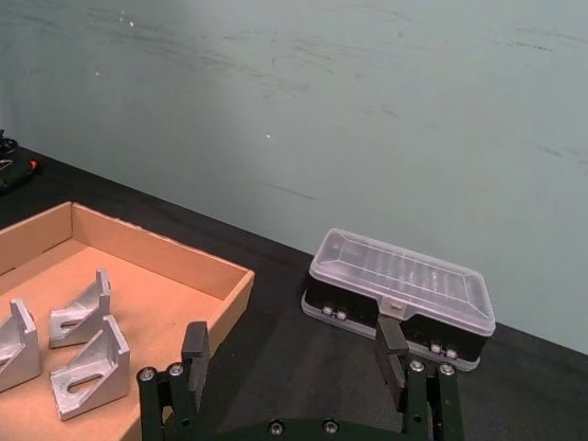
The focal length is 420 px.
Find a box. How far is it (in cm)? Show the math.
Location: (364, 277)
Edges: (310, 269), (494, 328)
Span in pixels = sqrt((494 - 310)^2 + (328 - 269)^2) = 193 px
Physical span ≈ 15.3 cm
Depth = focal length * physical span / span in pixels = 420 * 15.3 / 193 = 33.3 cm
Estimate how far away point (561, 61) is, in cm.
54.5
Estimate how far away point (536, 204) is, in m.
0.607
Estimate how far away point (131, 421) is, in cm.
20.8
